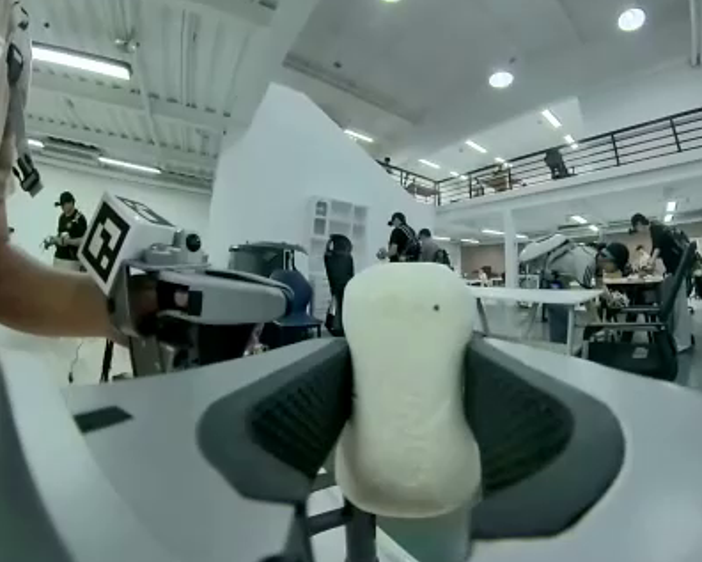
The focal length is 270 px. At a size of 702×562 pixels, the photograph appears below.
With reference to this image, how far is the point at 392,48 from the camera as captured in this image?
4.415 metres

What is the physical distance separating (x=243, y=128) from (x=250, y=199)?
862 millimetres

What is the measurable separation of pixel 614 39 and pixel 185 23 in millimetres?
7422

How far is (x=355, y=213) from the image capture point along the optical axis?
4.400 m

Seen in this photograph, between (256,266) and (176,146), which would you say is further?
(176,146)

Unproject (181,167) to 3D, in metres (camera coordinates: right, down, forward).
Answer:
(-3.237, -1.894, 4.405)

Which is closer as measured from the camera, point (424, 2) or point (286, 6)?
point (286, 6)

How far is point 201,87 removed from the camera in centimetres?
231.2

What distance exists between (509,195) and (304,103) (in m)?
4.768

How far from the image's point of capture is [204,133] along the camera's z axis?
11.242ft

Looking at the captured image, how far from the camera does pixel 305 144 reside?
3.753 m

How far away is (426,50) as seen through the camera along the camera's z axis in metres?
4.307

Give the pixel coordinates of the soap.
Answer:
(408, 383)

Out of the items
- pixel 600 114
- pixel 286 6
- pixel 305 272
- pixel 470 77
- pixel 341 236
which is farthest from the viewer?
pixel 470 77

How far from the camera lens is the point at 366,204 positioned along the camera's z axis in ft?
14.904

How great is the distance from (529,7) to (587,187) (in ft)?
12.744

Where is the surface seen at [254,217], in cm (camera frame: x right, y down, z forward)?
(-122.8, -75.2, 327.7)

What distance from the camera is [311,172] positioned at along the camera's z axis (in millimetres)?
3856
